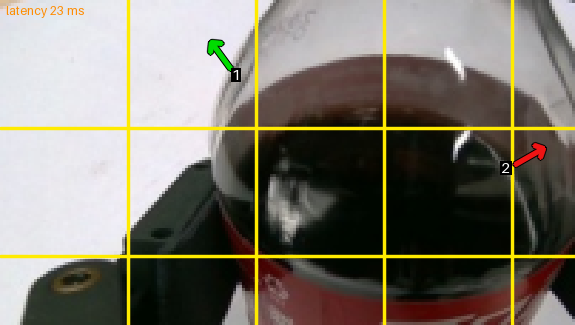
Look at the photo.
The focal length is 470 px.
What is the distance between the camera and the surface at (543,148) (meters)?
0.064

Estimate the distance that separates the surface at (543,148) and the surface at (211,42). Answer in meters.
0.331

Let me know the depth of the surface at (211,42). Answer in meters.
0.370

